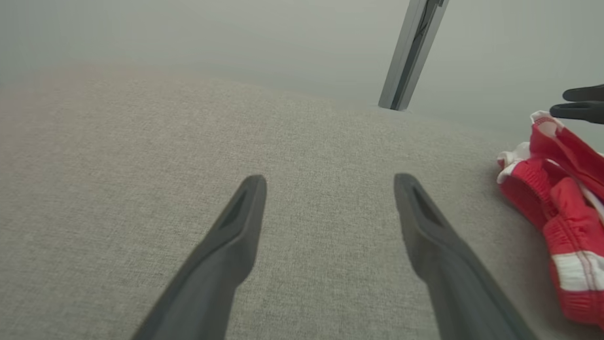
Would the surface at (18, 148) be more than 40 cm from the camera in this shot? Return a boolean.
False
Would the surface at (522, 82) be farther from the viewpoint than the surface at (328, 272)? Return a boolean.
True
Report the depth value at the surface at (434, 5). In centimeters, please. Leave out the unit.
59.6
Is the surface at (88, 228) in excess of 30 cm from the lens? Return a boolean.
False
By what amount is the surface at (378, 51) deeper than the surface at (311, 296) (centimeters)? Leave out the unit.
46.6
